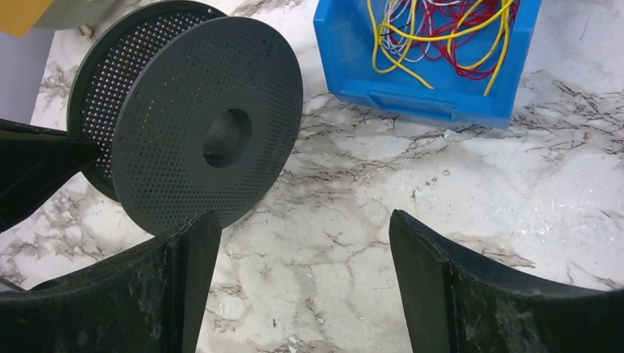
estimated 3D distance, the spot at [241, 1] to the spot at [540, 96]	37 centimeters
Euclidean distance the spot at [243, 104] to the spot at [342, 170]	13 centimeters
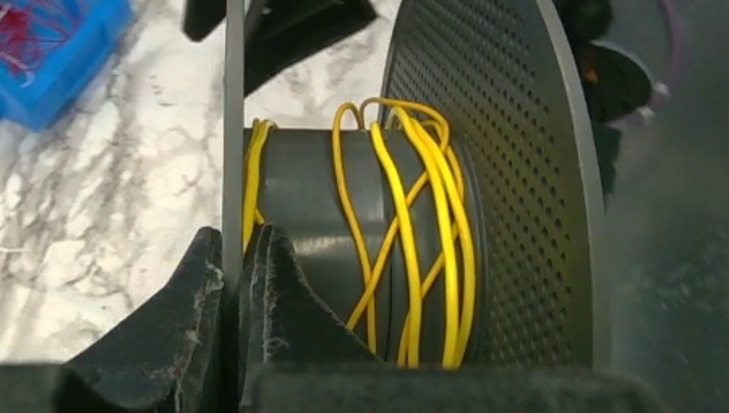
estimated 3D distance, the spot at [668, 303] to the spot at [446, 281]	43 centimeters
Euclidean distance the spot at [528, 264] to the spot at [91, 300]	44 centimeters
